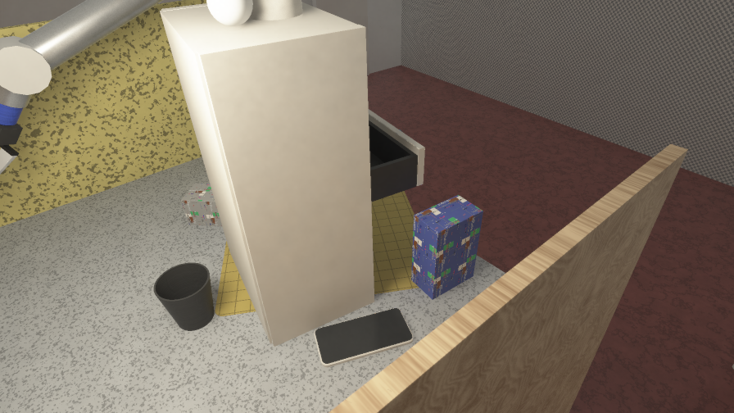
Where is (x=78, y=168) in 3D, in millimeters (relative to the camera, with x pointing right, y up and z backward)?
(-725, 96, -1076)

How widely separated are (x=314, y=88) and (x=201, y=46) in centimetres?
13.2

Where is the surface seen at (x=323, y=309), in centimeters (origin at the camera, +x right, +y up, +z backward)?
(-7.4, -17.6, -73.3)

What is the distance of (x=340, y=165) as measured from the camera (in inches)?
23.53

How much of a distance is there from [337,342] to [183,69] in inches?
18.83

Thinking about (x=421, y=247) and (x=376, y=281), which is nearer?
(x=421, y=247)

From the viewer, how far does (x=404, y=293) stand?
2.649ft

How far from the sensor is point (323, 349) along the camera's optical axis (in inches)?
27.68

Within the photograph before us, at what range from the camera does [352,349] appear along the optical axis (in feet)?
2.30

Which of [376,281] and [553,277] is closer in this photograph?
[553,277]

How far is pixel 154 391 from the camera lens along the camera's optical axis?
2.169 feet

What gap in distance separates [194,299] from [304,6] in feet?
1.62

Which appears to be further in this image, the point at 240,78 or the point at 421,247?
the point at 421,247

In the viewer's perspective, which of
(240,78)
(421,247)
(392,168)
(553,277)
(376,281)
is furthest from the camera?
(376,281)

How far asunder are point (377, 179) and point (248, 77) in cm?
27.4

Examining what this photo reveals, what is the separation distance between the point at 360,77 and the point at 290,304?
1.213 ft

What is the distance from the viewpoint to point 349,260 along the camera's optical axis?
0.70 m

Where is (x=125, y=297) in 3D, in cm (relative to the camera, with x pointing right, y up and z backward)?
(-46.3, -17.5, -82.2)

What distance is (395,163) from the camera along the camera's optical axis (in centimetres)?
68.4

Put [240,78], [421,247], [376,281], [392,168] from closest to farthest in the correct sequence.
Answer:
1. [240,78]
2. [392,168]
3. [421,247]
4. [376,281]

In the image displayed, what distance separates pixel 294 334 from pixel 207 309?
16.0 cm

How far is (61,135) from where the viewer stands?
3.352 ft

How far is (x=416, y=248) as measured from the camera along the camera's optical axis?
77.4 cm
